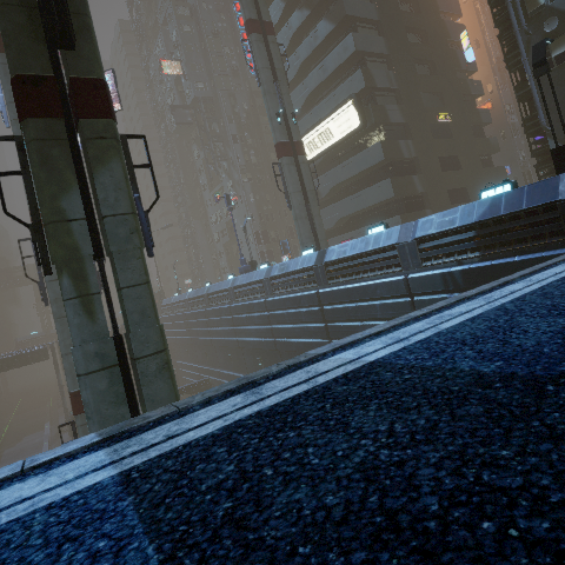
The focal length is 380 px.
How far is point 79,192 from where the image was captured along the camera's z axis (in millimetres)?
8719

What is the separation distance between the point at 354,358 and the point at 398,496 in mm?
2318

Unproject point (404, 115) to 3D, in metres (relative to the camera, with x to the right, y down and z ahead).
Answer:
(10.03, -13.91, 31.61)

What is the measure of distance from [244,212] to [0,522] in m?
53.9

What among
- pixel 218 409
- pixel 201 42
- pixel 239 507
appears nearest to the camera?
pixel 239 507

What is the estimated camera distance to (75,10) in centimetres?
914

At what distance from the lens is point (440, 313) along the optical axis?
210 inches

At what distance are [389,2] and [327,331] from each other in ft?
98.7

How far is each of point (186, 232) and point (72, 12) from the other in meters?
60.7

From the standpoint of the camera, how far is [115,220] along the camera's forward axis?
910cm

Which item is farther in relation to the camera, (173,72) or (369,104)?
(173,72)

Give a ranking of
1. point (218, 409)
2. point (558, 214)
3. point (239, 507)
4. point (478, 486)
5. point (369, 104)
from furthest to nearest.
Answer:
point (369, 104) > point (558, 214) > point (218, 409) > point (239, 507) > point (478, 486)

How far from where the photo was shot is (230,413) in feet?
10.00

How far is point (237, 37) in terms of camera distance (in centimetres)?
5699

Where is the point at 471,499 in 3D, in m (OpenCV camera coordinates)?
(0.69, 0.79, 1.48)

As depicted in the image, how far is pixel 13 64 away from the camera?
27.2 feet

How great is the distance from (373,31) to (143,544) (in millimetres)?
38505

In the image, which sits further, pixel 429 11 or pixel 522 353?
pixel 429 11

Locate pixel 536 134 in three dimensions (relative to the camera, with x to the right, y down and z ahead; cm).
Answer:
(1433, -845, 2222)

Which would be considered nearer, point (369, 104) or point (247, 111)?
point (369, 104)

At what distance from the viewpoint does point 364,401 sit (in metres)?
2.66

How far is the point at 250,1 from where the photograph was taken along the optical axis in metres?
25.7

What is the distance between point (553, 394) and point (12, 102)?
2303 centimetres
